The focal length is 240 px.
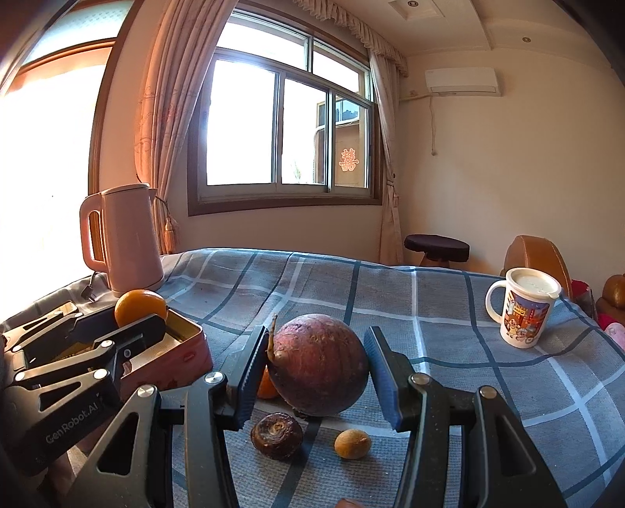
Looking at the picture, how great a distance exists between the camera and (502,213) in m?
1.687

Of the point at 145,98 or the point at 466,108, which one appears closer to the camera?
the point at 145,98

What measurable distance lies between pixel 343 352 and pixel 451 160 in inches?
99.61

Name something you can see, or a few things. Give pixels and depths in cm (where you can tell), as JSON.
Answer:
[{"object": "printed mug", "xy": [524, 313]}, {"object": "small tan longan", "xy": [352, 444], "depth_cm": 13.6}, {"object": "dark wrinkled passion fruit", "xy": [276, 435], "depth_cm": 14.1}, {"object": "pink-sided tin", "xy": [188, 354], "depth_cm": 20.5}, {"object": "large purple passion fruit", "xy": [320, 352], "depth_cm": 9.3}]

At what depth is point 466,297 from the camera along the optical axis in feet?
1.119

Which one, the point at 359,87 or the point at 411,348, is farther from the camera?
the point at 359,87

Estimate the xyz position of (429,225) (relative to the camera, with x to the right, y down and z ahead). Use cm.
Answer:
(118.9, -45.7, 226.9)

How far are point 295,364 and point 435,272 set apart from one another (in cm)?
36.6

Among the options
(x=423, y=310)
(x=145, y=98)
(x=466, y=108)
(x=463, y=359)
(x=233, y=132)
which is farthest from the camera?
(x=466, y=108)

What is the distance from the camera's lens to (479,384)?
197 millimetres

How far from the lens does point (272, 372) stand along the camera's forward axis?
3.78 inches

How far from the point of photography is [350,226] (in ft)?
6.648

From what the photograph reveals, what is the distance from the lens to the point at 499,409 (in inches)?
1.96

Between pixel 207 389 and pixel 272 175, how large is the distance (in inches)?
62.48

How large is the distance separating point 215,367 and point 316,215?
1.579m

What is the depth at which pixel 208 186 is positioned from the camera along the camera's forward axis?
1169 mm

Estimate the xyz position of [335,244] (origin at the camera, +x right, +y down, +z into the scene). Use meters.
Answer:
(0.168, -0.199, 1.950)

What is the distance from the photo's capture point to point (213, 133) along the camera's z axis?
3.701 ft
